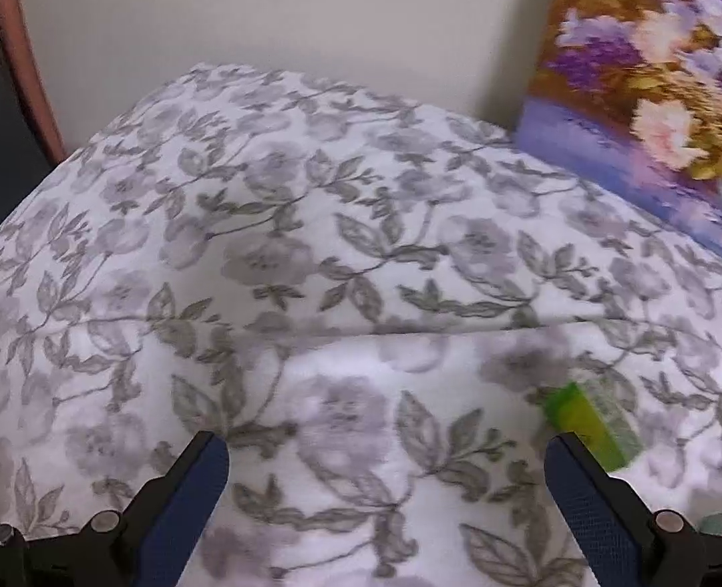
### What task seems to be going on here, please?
Possibly picking up a small green and yellow item

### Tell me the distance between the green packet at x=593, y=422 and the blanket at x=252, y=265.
Somewhere around 27.0 centimeters.

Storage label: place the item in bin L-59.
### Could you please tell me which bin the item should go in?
Bin L-59

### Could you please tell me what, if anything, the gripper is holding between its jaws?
Nothing, the jaws are open

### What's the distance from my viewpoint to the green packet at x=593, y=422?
Depth: 20.8 centimeters.

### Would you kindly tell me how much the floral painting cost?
I can't tell from the photo

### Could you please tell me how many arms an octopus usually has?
Eight

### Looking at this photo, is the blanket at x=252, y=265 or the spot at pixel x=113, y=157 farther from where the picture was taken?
The more distant is the spot at pixel x=113, y=157.

